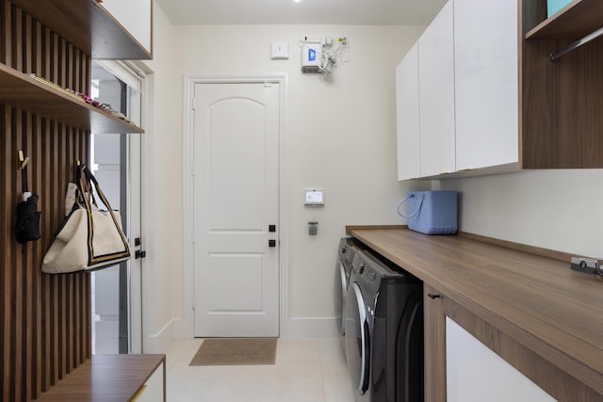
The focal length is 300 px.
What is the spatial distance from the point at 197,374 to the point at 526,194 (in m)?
2.34

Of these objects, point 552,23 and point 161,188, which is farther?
point 161,188

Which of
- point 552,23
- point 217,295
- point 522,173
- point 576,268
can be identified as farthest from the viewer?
point 217,295

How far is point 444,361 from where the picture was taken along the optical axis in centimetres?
106

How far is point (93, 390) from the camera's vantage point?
112 centimetres

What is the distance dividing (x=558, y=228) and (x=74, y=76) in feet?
7.32

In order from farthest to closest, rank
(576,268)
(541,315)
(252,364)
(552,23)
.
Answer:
1. (252,364)
2. (576,268)
3. (552,23)
4. (541,315)

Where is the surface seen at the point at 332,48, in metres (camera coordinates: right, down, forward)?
(0.27, -1.36, 2.70)

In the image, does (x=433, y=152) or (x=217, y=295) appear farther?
(x=217, y=295)

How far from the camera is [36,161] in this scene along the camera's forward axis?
1070 millimetres

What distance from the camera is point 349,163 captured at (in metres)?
2.73

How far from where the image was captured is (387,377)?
1.27 metres

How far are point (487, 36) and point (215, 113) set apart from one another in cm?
211

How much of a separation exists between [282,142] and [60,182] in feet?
5.75

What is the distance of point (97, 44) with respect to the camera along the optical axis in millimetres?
1287

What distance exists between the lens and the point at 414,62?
83.3 inches

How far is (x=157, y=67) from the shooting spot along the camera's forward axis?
2.38 meters

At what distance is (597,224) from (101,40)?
2160mm

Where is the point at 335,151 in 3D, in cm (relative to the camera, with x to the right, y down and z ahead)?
(31, -45, 273)

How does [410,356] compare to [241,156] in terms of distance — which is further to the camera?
[241,156]

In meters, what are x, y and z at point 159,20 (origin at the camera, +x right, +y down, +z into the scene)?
(-1.13, -1.44, 2.42)

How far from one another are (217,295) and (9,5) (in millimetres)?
2283

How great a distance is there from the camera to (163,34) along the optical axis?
8.16ft
